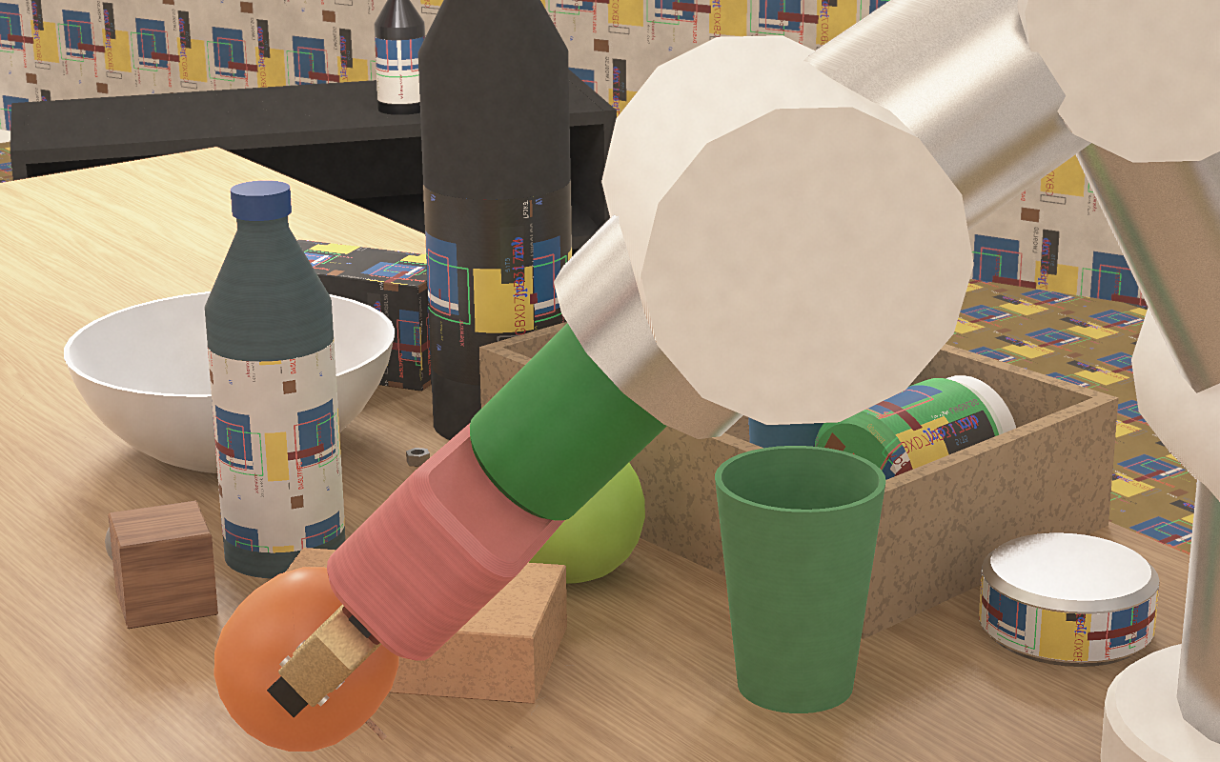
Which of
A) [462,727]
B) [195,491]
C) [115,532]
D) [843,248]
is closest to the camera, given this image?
[843,248]

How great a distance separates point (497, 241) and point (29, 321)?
44.9 centimetres

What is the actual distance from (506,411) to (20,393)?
69.4cm

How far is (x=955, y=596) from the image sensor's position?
3.534ft

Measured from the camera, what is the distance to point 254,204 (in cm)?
105.2

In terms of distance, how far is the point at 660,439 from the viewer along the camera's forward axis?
3.658 feet

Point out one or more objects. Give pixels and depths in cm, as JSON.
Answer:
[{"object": "bottle", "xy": [273, 391], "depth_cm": 106.9}, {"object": "block", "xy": [163, 564], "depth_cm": 104.6}]

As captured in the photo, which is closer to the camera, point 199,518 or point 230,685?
point 230,685

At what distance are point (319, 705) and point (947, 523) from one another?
400 millimetres

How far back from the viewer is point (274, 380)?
1.067m

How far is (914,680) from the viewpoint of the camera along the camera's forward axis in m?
0.994

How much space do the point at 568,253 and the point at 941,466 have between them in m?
0.312

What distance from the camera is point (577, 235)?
286.3 centimetres

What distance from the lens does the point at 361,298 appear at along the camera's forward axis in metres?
1.359

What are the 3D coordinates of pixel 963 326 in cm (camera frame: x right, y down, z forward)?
(69.1, -10.7, 412.5)

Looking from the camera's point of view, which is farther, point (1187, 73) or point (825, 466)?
point (825, 466)

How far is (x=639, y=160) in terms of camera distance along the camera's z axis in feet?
2.363

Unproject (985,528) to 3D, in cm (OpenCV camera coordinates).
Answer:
(19.2, 7.5, 108.0)
